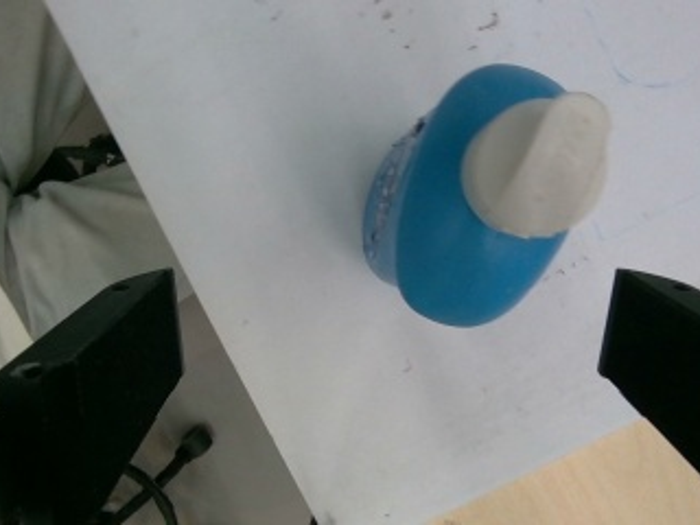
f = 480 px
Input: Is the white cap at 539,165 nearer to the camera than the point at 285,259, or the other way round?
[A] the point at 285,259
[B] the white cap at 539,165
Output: B
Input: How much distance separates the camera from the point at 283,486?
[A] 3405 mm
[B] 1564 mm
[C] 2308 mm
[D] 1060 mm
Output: D
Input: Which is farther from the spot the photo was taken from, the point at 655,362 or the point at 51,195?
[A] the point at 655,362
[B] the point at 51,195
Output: B
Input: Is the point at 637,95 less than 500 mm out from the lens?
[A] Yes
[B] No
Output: A
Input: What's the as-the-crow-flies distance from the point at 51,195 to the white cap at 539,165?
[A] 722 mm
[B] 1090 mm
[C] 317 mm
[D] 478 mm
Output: D
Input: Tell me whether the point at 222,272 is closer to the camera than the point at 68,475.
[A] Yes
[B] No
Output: B
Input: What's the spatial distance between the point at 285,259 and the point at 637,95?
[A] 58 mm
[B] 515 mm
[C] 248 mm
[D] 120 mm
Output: C
